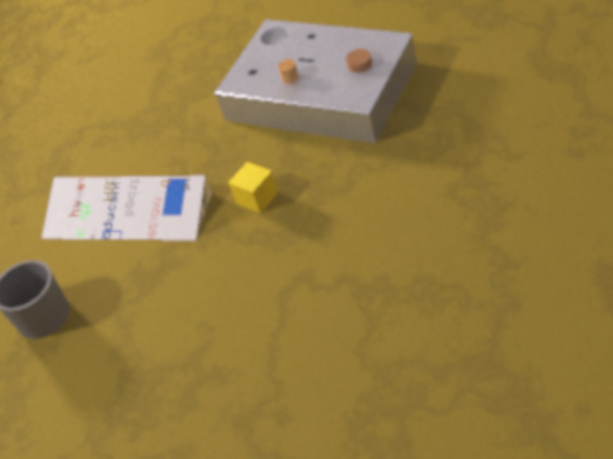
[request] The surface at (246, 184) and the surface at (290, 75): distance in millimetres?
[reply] 121
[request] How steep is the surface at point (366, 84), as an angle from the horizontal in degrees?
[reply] 0
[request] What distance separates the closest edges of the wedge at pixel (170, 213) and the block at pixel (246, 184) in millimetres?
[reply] 27
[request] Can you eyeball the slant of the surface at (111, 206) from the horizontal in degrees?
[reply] 22
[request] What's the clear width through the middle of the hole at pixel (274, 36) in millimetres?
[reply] 29
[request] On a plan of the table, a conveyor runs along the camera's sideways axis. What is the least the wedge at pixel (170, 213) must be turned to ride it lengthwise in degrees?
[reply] 11
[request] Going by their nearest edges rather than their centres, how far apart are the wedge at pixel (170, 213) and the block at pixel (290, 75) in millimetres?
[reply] 89
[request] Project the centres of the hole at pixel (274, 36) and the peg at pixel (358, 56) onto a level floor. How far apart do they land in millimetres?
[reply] 106
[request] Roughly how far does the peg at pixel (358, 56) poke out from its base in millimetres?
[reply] 9
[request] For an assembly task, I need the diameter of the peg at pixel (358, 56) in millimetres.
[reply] 23
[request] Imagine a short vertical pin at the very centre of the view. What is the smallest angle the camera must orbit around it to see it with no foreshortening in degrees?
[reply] 47
